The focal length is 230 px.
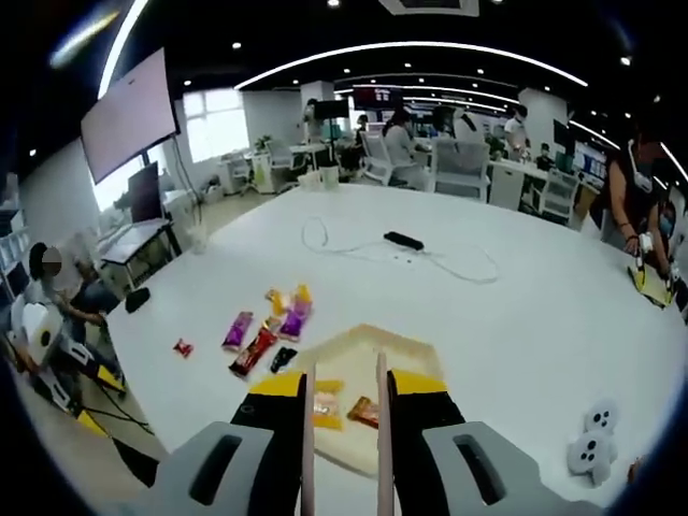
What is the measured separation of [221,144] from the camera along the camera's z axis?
3392 millimetres

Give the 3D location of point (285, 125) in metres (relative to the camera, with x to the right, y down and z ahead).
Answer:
(-1.327, -3.009, 4.059)

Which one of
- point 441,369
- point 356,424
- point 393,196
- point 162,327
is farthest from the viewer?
point 393,196

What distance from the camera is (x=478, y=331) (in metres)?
0.327

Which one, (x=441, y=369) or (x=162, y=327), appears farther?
(x=162, y=327)

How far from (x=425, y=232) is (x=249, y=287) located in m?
0.445

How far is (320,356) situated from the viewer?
0.311 m

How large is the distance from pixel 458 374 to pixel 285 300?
317mm

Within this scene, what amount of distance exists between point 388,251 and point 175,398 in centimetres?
51.6

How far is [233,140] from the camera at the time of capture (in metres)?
3.548

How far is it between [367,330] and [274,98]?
5.201 m

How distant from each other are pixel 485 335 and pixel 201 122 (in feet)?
15.600

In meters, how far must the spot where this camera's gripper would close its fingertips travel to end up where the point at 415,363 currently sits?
0.198

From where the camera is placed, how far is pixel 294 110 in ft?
13.394

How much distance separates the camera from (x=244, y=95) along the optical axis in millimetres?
3196

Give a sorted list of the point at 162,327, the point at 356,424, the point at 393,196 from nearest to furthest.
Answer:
1. the point at 356,424
2. the point at 162,327
3. the point at 393,196

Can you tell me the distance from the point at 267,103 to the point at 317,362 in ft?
16.658

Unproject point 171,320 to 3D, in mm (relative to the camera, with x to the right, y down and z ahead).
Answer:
(-363, 114, 356)

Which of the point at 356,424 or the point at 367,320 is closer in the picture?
the point at 356,424

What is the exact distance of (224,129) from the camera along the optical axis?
3.319m

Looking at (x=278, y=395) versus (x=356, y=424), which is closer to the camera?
(x=278, y=395)

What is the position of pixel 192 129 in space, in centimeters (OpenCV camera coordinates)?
(-276.2, -244.1, 281.1)

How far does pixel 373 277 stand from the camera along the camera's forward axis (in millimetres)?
442

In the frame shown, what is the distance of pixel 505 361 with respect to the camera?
10.83 inches

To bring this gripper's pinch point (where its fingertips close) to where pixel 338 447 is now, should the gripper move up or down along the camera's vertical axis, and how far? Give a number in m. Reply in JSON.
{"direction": "down", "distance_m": 0.163}

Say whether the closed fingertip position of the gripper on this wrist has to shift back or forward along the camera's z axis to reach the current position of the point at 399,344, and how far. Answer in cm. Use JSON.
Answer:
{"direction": "forward", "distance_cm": 18.8}

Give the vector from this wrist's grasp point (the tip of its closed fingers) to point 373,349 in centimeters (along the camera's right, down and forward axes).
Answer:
(2.7, 6.8, 18.8)
